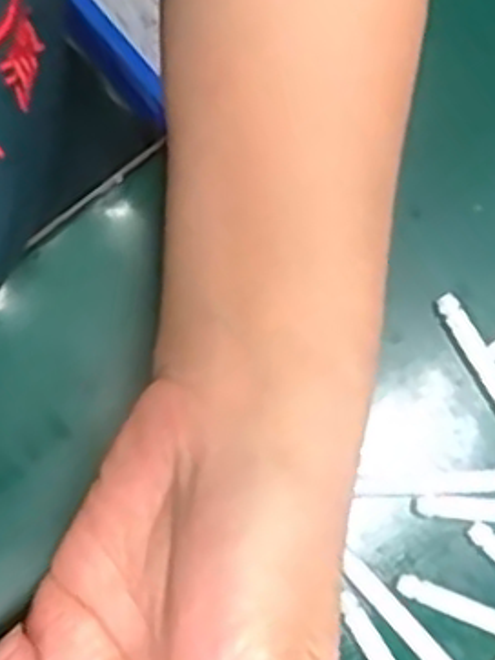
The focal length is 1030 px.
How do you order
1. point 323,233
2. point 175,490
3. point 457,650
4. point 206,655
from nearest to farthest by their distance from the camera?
point 206,655, point 175,490, point 323,233, point 457,650

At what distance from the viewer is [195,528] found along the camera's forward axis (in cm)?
20.9

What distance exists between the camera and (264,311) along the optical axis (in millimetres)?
237

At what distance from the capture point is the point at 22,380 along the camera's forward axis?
0.987 feet

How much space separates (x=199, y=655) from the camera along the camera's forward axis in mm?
197

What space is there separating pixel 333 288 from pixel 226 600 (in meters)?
0.080

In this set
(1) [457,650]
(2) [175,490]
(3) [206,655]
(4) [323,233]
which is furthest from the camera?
(1) [457,650]

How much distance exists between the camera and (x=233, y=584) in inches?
7.78

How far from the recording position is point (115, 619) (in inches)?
9.22

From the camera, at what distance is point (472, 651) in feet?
0.951

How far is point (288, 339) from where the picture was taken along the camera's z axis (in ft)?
0.767

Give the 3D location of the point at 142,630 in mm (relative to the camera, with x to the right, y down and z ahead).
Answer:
(-24, 68, 232)

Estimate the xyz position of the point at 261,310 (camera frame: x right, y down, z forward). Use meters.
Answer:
(0.003, -0.005, 0.238)

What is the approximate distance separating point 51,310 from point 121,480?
0.289 ft

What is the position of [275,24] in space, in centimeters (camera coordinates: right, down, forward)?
(0.7, -7.8, 26.6)

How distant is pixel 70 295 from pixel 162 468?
0.099 meters

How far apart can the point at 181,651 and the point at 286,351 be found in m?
0.069

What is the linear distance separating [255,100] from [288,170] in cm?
2.2

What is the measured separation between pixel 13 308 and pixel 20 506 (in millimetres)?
60

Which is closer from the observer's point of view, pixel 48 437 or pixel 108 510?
pixel 108 510

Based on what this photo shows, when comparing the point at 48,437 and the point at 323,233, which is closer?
the point at 323,233

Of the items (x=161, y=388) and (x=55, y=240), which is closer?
(x=161, y=388)

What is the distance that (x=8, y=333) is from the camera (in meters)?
0.304
